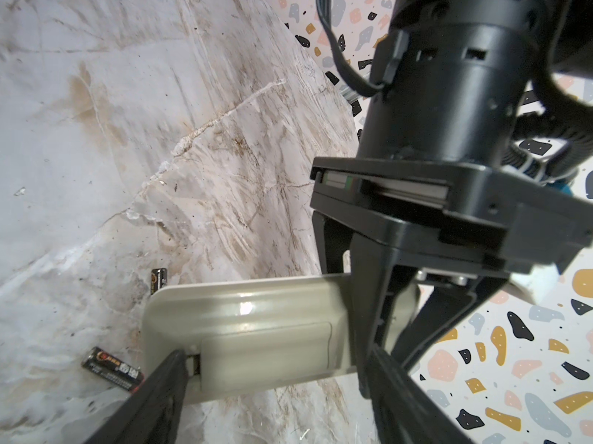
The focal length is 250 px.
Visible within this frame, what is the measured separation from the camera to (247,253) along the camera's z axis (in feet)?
0.816

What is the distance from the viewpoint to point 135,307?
6.07 inches

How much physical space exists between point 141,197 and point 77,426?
12.7 cm

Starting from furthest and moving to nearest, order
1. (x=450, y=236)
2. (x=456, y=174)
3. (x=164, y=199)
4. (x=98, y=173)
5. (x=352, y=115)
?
(x=352, y=115) → (x=164, y=199) → (x=98, y=173) → (x=450, y=236) → (x=456, y=174)

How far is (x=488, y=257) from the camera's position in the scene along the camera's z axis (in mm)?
101

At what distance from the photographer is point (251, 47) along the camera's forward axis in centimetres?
36.5

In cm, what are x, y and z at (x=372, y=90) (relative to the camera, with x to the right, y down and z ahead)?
(3.0, -5.0, 10.3)

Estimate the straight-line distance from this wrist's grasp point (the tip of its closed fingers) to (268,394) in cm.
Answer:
16.3

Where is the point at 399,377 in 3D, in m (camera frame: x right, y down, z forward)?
(0.031, 0.044, 0.079)

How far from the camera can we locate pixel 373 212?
0.304ft

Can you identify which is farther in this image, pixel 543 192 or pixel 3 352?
pixel 3 352

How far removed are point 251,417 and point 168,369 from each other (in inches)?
6.51

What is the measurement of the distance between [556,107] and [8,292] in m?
0.245

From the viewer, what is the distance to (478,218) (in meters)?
0.068

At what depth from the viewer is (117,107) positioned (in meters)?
0.177

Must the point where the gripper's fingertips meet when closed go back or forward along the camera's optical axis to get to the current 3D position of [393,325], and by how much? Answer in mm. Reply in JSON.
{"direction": "forward", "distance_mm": 29}

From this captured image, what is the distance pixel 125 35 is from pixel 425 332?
29.2 centimetres

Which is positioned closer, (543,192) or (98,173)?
(543,192)

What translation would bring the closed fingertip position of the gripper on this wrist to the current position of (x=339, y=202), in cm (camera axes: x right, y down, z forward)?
(2.7, -5.8, 2.0)

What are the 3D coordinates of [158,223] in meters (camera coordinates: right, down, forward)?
(-0.104, 0.001, 0.181)

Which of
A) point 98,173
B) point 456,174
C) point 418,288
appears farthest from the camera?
point 98,173

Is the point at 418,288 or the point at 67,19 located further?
the point at 67,19

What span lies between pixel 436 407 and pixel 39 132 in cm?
22.1

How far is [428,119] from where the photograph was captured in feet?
0.301

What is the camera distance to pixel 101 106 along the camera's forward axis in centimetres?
16.8

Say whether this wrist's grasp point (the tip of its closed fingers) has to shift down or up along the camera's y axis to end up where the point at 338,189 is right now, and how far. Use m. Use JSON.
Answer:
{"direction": "up", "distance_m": 0.064}

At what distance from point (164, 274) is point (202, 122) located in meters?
0.150
